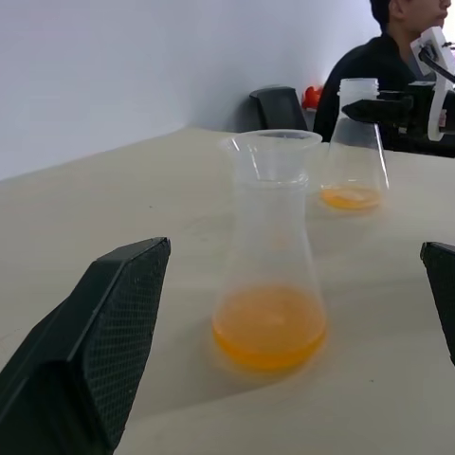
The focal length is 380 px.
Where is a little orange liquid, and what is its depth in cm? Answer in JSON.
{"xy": [346, 198], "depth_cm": 47.6}
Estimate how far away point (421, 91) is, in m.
0.370
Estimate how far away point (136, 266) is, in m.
0.079
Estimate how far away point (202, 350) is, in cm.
26.0
